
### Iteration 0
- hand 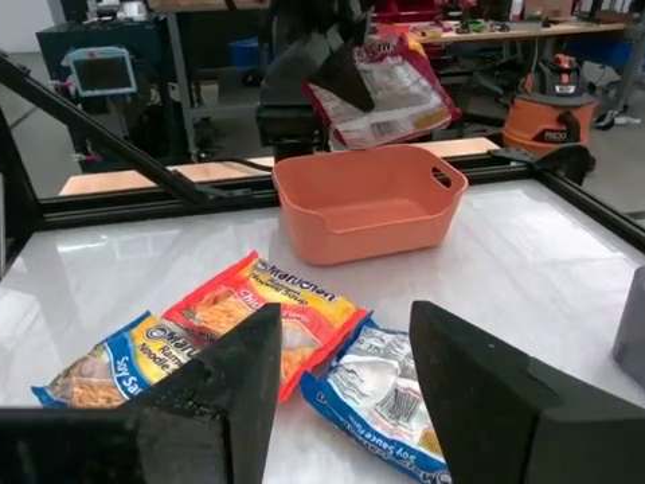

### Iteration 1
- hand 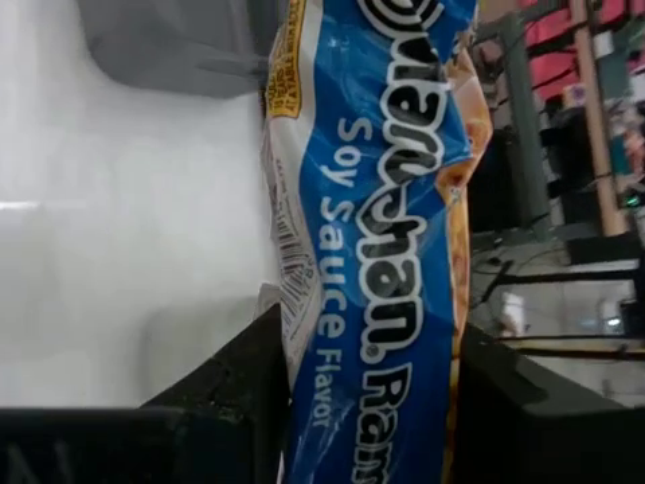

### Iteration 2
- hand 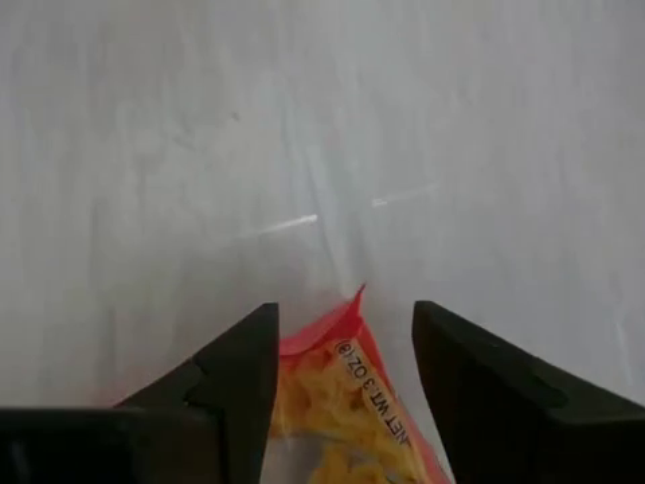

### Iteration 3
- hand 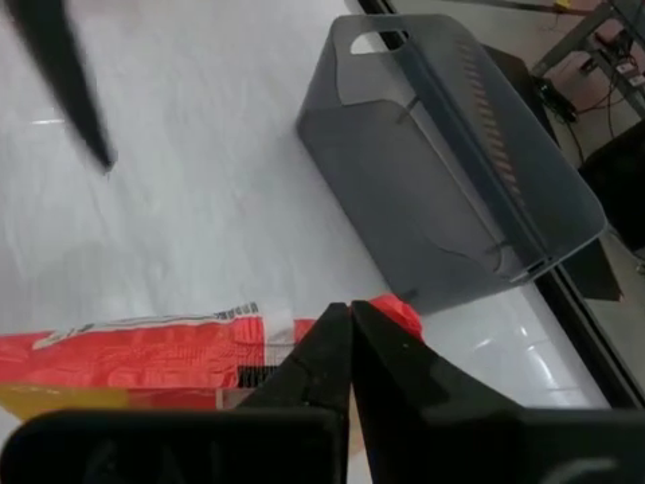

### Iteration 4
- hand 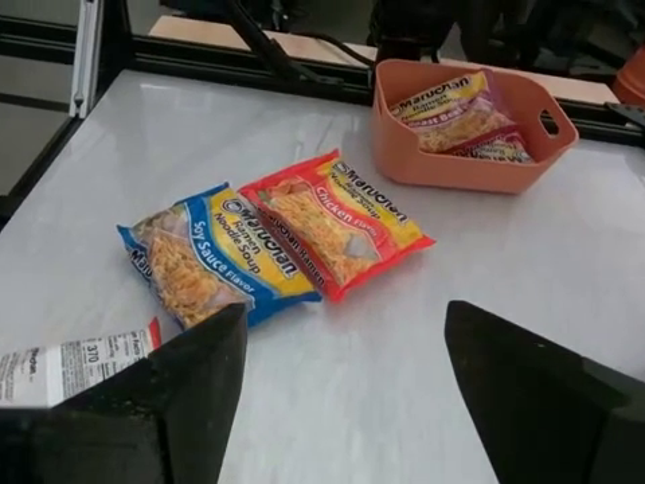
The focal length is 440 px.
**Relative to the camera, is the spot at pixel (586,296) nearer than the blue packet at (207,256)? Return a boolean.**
false

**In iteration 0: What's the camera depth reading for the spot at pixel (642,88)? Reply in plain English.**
The spot at pixel (642,88) has a depth from the camera of 356.6 cm.

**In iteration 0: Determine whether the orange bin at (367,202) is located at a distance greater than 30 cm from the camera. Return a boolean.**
true

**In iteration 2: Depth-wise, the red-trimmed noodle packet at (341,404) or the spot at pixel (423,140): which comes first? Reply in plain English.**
Between the red-trimmed noodle packet at (341,404) and the spot at pixel (423,140), the one closer to the camera is the red-trimmed noodle packet at (341,404).

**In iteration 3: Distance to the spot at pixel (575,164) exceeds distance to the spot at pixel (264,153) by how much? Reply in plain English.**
The spot at pixel (575,164) is more remote from the camera than the spot at pixel (264,153) by 183.2 cm.

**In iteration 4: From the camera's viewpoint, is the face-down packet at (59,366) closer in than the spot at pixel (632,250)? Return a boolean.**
true

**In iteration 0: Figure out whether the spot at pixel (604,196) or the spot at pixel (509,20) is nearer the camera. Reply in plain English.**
Of the spot at pixel (509,20) and the spot at pixel (604,196), the camera is closer to the spot at pixel (604,196).

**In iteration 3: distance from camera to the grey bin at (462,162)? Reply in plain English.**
The estimated depth of the grey bin at (462,162) from the camera is 38.5 cm.

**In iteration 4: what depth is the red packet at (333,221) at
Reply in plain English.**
The depth of the red packet at (333,221) is 37.9 cm.

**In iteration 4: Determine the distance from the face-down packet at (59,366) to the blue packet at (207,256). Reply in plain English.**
The Euclidean distance from the face-down packet at (59,366) to the blue packet at (207,256) measures 12.4 cm.

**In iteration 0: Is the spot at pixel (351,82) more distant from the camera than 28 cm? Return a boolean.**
true

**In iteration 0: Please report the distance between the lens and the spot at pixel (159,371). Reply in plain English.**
The range from the camera to the spot at pixel (159,371) is 31.6 cm.

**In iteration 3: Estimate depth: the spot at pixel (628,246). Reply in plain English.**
In camera coordinates, the spot at pixel (628,246) has a depth of 201.5 cm.

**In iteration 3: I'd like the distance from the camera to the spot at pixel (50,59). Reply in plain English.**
The spot at pixel (50,59) has a depth from the camera of 10.8 cm.

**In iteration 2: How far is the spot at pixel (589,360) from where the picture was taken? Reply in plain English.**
The camera sees the spot at pixel (589,360) at a depth of 14.3 cm.

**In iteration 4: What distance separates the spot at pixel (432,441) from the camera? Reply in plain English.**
The estimated depth of the spot at pixel (432,441) from the camera is 29.9 cm.

